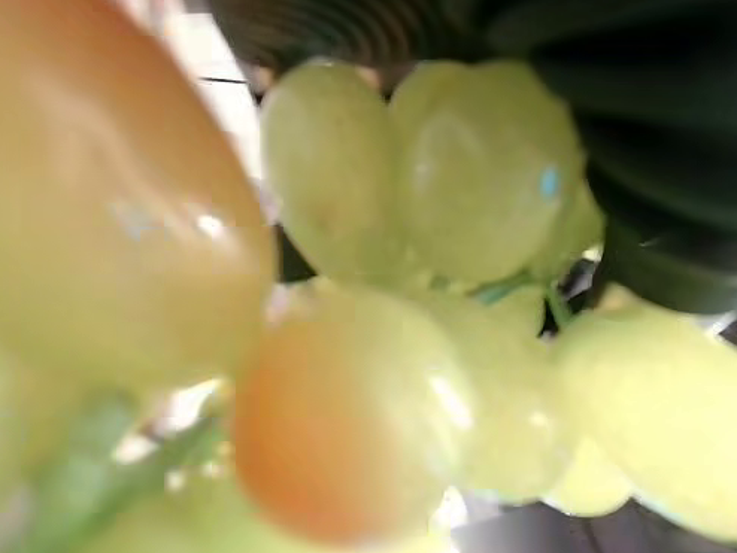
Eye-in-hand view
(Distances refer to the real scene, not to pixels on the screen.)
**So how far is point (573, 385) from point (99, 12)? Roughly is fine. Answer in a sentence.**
In the real scene, point (573, 385) and point (99, 12) are separated by 3 inches, point to point.

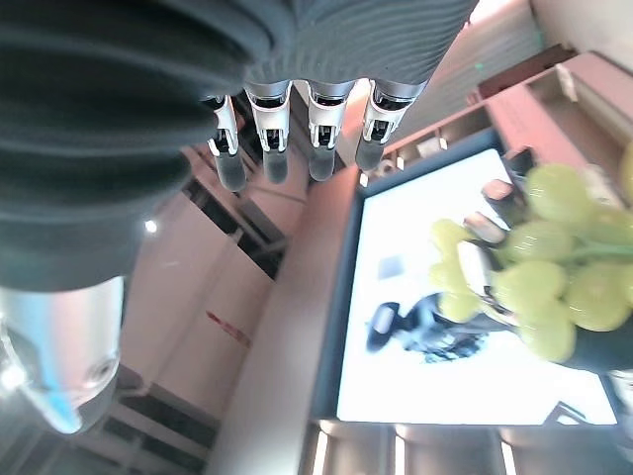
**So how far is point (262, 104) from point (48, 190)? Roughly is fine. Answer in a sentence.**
In the real scene, point (262, 104) and point (48, 190) are separated by 5 inches, point to point.

